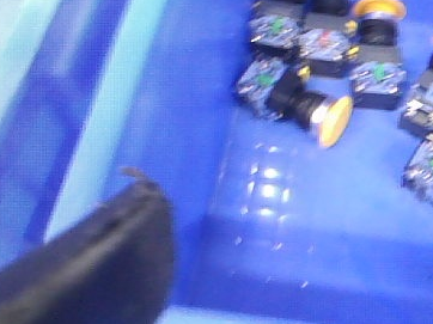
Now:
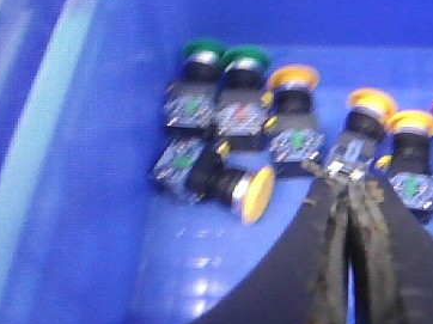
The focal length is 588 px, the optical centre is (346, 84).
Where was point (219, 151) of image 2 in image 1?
[300, 73]
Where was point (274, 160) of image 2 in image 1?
[353, 90]
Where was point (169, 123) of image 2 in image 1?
[253, 39]
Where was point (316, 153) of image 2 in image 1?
[396, 88]
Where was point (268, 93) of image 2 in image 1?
[353, 21]
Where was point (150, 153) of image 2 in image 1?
[234, 67]
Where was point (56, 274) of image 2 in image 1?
[146, 178]
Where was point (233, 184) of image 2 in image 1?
[312, 108]
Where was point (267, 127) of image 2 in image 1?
[349, 55]
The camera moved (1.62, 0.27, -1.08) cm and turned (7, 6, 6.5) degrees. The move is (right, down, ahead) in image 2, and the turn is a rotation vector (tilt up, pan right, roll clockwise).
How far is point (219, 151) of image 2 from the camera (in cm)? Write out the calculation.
In image 1: (300, 73)
Lens distortion: small
With the camera's turn undone = (300, 73) rotated by (-7, -6, -6.5) degrees = (240, 154)
Shift in x = 240 - 219 = 21 px
Pixels from centre = 240 - 346 = -106 px
Depth = (focal length * move right - pixels from centre * move ahead) / shift = (588 * 1.62 - (-106) * (-1.08)) / 21 = (952.56 - 114.48) / 21 = 838.08 / 21 = 39.9 cm
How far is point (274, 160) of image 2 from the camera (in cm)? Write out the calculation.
In image 1: (353, 90)
Lens distortion: small
With the camera's turn undone = (353, 90) rotated by (-7, -6, -6.5) degrees = (296, 165)
Shift in x = 296 - 274 = 22 px
Pixels from centre = 296 - 346 = -50 px
Depth = (focal length * move right - pixels from centre * move ahead) / shift = (588 * 1.62 - (-50) * (-1.08)) / 22 = (952.56 - 54) / 22 = 898.56 / 22 = 40.8 cm
